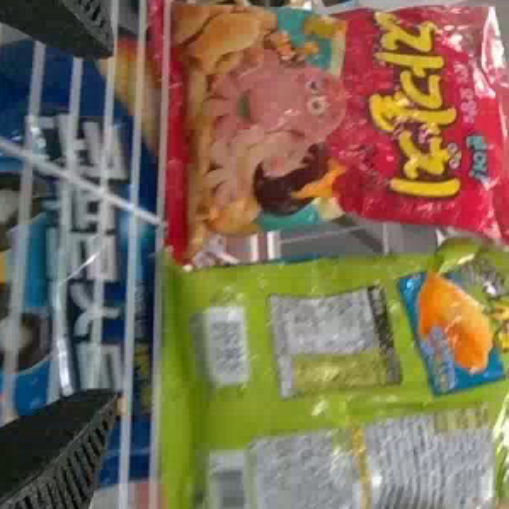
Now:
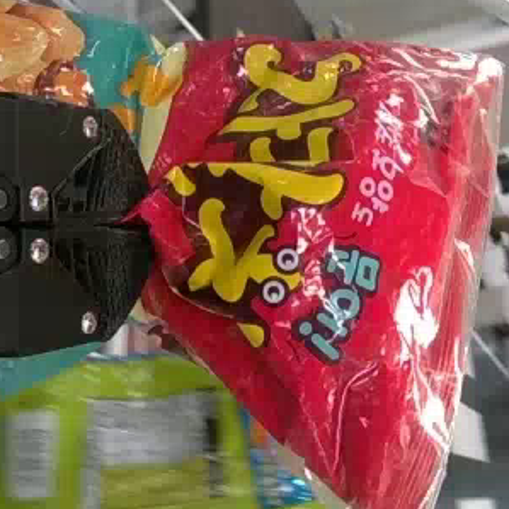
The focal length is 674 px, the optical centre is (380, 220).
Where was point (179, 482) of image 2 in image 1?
[361, 370]
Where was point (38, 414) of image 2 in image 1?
[227, 310]
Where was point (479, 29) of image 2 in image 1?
out of view
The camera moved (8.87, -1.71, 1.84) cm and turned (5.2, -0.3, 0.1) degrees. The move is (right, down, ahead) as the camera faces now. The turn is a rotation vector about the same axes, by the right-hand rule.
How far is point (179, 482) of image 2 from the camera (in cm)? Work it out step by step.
In image 1: (361, 370)
Lens distortion: small
With the camera's turn undone = (361, 370) rotated by (-5.2, 0.3, -0.1) degrees = (364, 436)
Parallax in x = 364 − 179 = 185 px
Pixels from centre = 364 − 380 = -16 px
Depth = (focal length × move right − pixels from centre × move ahead) ÷ parallax = (674 × 8.87 − (-16) × 1.84) ÷ 185 = (5978.38 − (-29.44)) ÷ 185 = 6007.82 ÷ 185 = 32.5 cm
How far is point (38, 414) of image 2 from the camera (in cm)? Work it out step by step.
In image 1: (227, 310)
Lens distortion: small
With the camera's turn undone = (227, 310) rotated by (-5.2, 0.3, -0.1) degrees = (228, 373)
Parallax in x = 228 − 38 = 190 px
Pixels from centre = 228 − 380 = -152 px
Depth = (focal length × move right − pixels from centre × move ahead) ÷ parallax = (674 × 8.87 − (-152) × 1.84) ÷ 190 = (5978.38 − (-279.68)) ÷ 190 = 6258.06 ÷ 190 = 32.9 cm
